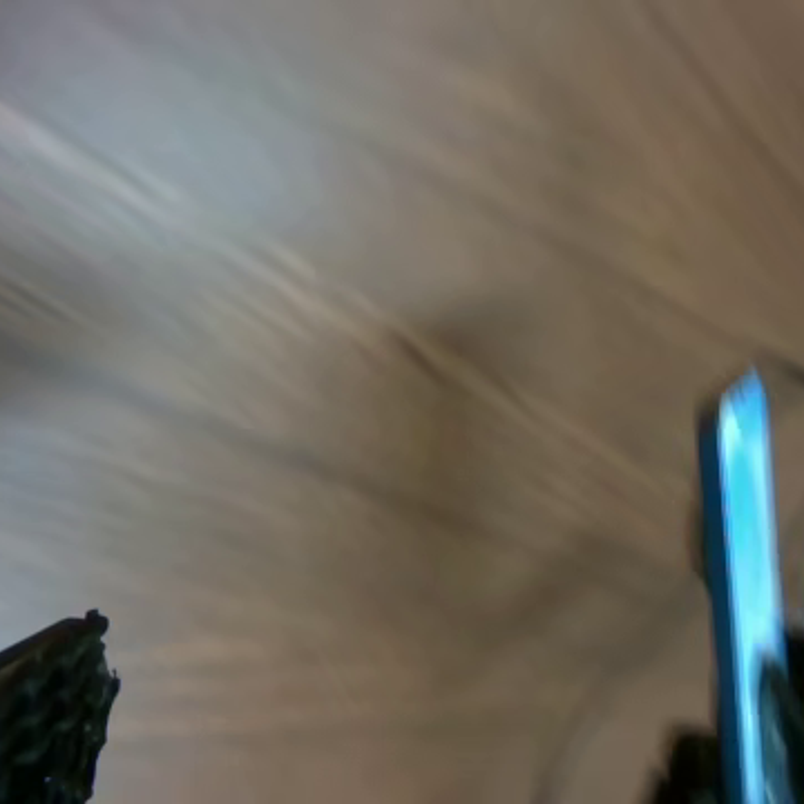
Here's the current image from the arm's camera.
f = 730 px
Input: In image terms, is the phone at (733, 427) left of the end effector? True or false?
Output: false
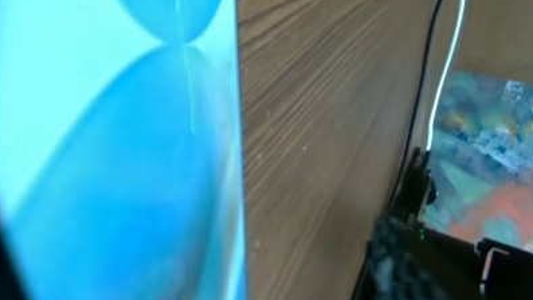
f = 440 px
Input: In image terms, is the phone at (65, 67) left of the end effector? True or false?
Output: true
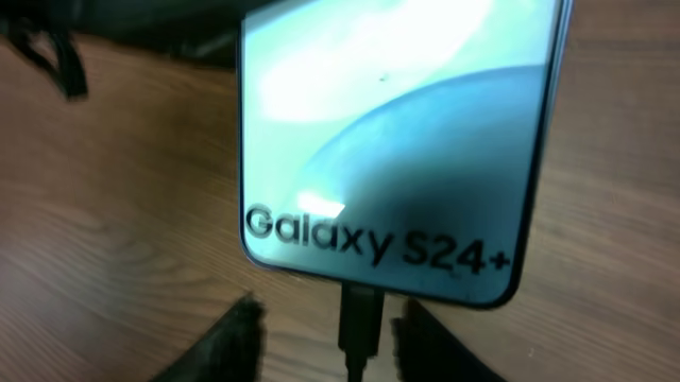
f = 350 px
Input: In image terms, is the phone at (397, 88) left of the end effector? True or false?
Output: false
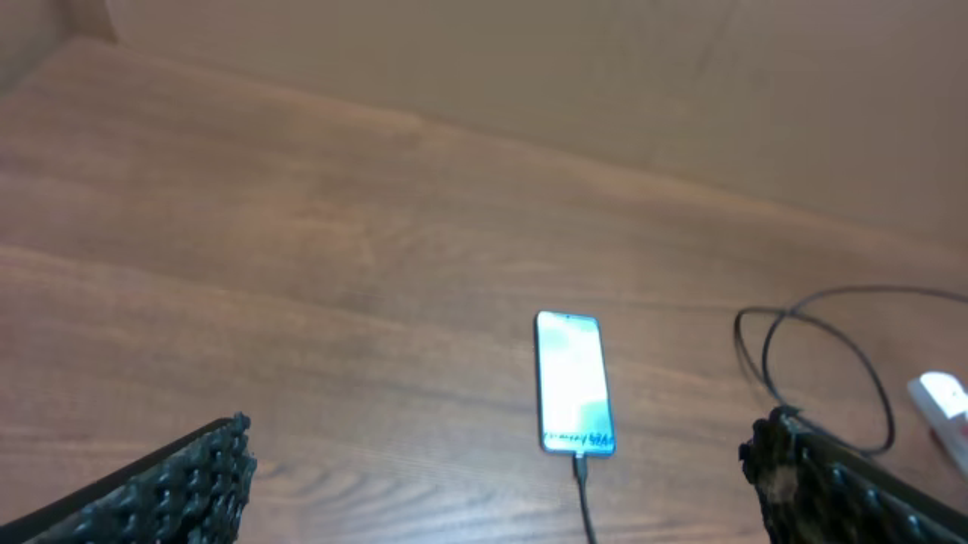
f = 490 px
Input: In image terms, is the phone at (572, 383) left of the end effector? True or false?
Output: false
